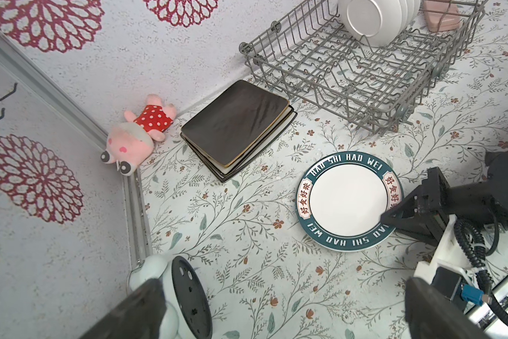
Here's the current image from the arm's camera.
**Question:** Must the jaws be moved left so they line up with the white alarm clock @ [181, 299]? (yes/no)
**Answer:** Yes

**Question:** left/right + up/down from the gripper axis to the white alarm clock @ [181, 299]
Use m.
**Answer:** 0.129 metres to the left, then 0.215 metres down

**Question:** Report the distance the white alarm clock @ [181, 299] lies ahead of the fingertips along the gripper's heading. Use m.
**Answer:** 0.146 metres

